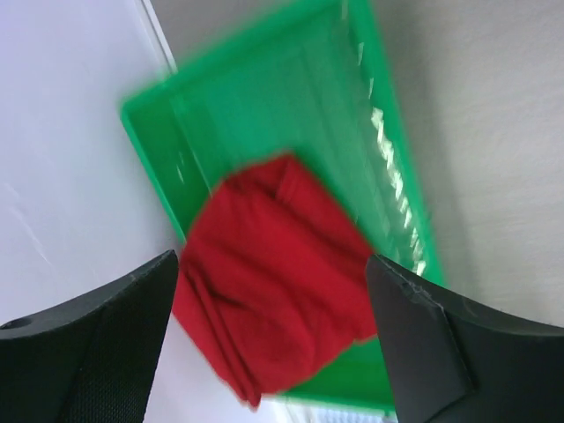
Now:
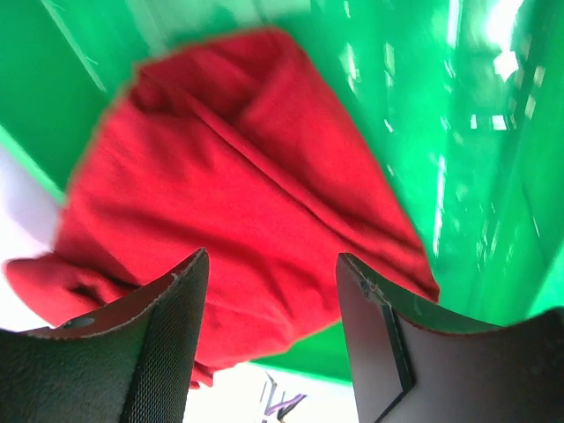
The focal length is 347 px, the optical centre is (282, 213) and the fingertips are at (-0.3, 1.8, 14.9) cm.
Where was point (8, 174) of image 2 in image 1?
[159, 226]
